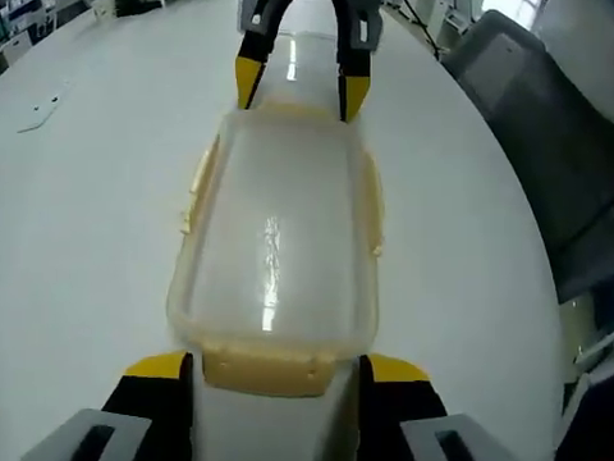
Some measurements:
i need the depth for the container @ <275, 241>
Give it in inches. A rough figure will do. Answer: 6 inches
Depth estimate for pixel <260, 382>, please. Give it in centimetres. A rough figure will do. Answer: 11 centimetres
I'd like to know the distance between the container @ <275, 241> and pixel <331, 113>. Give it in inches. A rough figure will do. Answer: 6 inches
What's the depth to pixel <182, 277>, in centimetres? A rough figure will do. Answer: 13 centimetres
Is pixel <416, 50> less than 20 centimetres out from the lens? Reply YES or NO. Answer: NO
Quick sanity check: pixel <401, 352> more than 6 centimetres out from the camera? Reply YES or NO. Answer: YES
